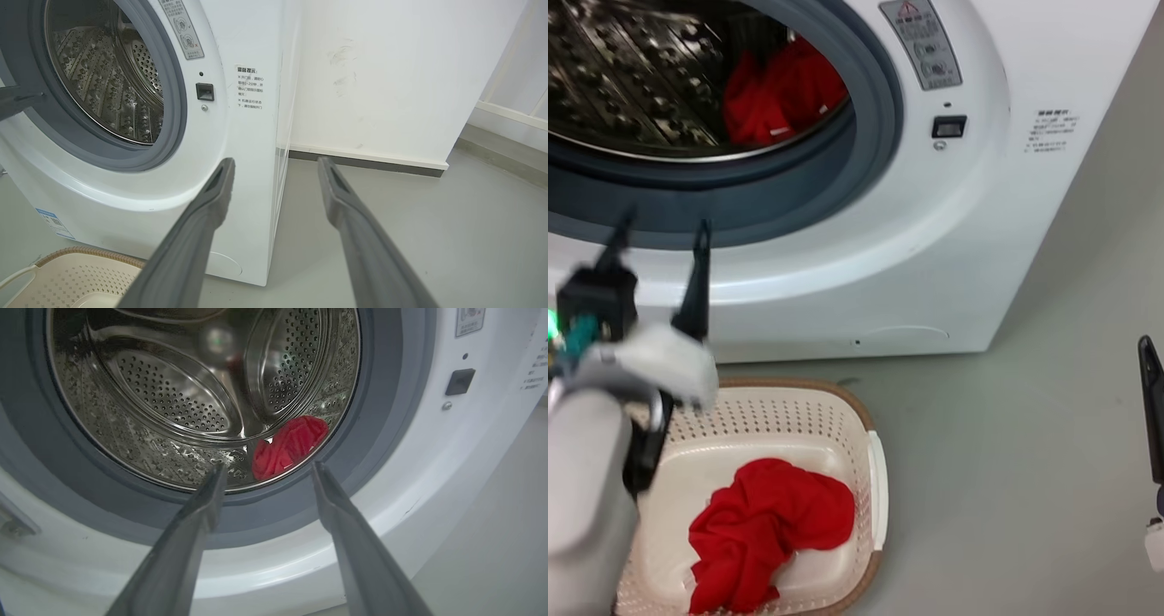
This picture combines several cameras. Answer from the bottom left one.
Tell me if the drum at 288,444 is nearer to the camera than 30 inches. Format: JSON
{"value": true}
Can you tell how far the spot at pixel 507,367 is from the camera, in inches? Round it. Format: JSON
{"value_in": 6}
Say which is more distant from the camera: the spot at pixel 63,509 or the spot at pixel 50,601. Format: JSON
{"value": "spot at pixel 50,601"}
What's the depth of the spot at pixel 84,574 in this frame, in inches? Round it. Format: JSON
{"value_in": 9}
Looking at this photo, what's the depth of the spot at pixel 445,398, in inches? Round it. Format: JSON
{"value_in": 7}
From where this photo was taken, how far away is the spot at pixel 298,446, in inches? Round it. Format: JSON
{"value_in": 14}
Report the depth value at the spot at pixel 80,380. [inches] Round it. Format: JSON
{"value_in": 15}
